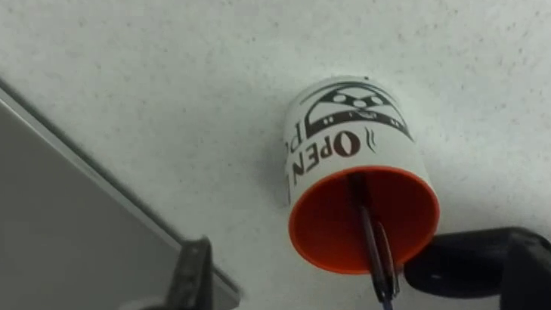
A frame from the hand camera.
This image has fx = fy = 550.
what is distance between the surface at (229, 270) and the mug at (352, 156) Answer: Around 216 mm.
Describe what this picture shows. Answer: A white mug with dark printing and an orange inside is on a pale speckled surface with a dark pen in its opening, while black gripper fingers show near the bottom and a flat grey object sits at the left.
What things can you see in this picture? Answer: There is a white mug with an orange inside, a dark pen, a flat grey object and parts of a black gripper on a pale speckled surface.
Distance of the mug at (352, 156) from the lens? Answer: Around 285 mm.
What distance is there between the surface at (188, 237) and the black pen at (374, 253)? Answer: Around 172 mm.
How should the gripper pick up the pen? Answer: Close the fingers gently around the part of the pen that sticks out of the mug, and draw it out without dragging the mug along.
